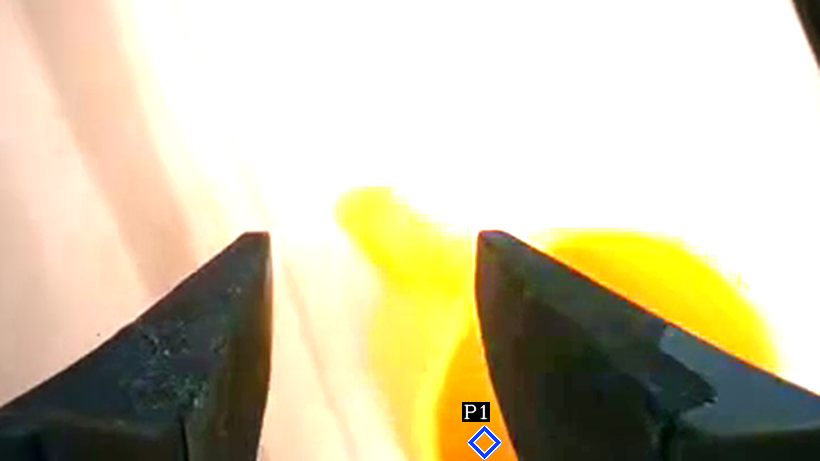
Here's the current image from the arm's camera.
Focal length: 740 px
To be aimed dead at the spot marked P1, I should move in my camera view down.
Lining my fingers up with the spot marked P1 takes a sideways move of 4 cm right.
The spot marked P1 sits 24 cm from the camera.
